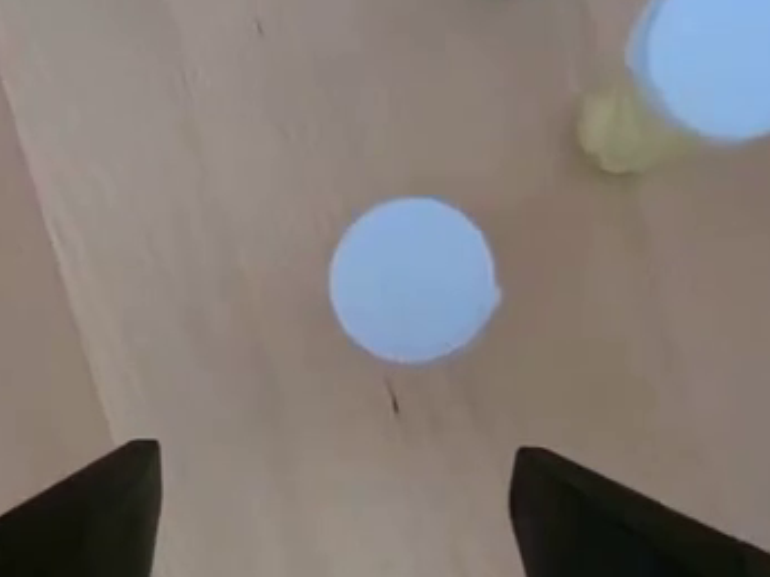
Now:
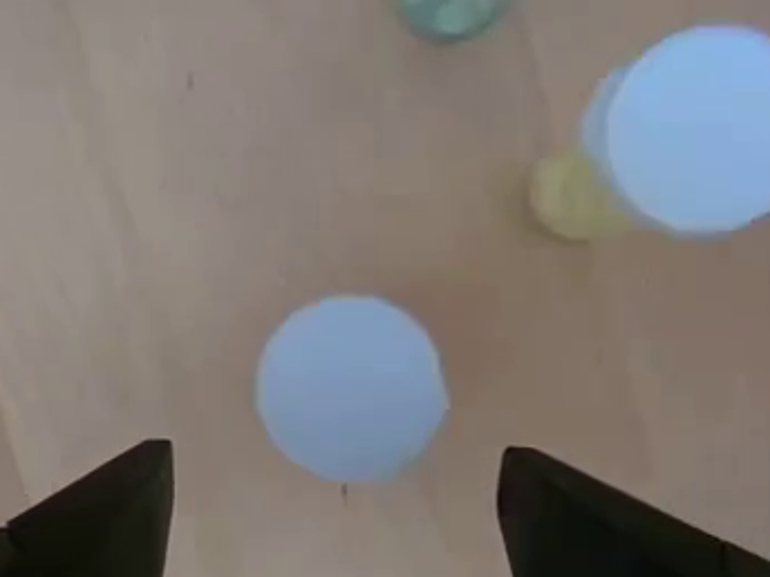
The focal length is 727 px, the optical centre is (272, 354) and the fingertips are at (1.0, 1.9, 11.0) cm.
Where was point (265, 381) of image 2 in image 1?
[334, 277]
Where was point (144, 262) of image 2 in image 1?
[218, 189]
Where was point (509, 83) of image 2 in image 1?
[558, 25]
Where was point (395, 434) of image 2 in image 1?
[450, 322]
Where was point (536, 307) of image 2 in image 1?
[581, 235]
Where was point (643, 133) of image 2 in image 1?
[684, 44]
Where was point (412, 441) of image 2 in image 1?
[468, 327]
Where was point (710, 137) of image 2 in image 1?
[745, 47]
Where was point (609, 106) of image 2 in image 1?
[652, 26]
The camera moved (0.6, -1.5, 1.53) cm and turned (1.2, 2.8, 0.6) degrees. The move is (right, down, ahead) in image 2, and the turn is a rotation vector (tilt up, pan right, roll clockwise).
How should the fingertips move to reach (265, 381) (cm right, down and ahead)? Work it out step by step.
In image 1: (334, 277)
Lens distortion: small
Without the rotation = (334, 277) rotated by (-1.2, -2.8, -0.6) degrees = (298, 292)
Shift in y = 292 - 381 = -89 px
Pixels from centre = 292 - 354 = -62 px
Depth = (focal length × move down - pixels from centre × move ahead) / shift = (727 × (-1.5) - (-62) × 1.53) / (-89) = (-1090.5 - (-94.86)) / (-89) = -995.64 / (-89) = 11.2 cm
Right of the camera = (x - centre x) × depth / focal length = (265 - 272) × 11.2 / 727 = -0.1 cm
Down from the camera = (y - centre y) × depth / focal length = (381 - 354) × 11.2 / 727 = 0.4 cm
Offset = (right, down, depth) - fingertips = (-0.1, 0.4, 11.2) - (1.0, 1.9, 11.0) = (-1.1, -1.5, 0.2) cm
Between the fingers? maybe
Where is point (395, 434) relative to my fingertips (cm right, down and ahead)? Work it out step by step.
In image 1: (450, 322)
Lens distortion: small
Without the rotation = (450, 322) rotated by (-1.2, -2.8, -0.6) degrees = (412, 336)
Shift in y = 336 - 434 = -98 px
Pixels from centre = 336 - 354 = -18 px
Depth = (focal length × move down - pixels from centre × move ahead) / shift = (727 × (-1.5) - (-18) × 1.53) / (-98) = (-1090.5 - (-27.54)) / (-98) = -1062.96 / (-98) = 10.8 cm
Right of the camera = (x - centre x) × depth / focal length = (395 - 272) × 10.8 / 727 = 1.8 cm
Down from the camera = (y - centre y) × depth / focal length = (434 - 354) × 10.8 / 727 = 1.2 cm
Offset = (right, down, depth) - fingertips = (1.8, 1.2, 10.8) - (1.0, 1.9, 11.0) = (0.8, -0.7, -0.2) cm
Between the fingers? yes
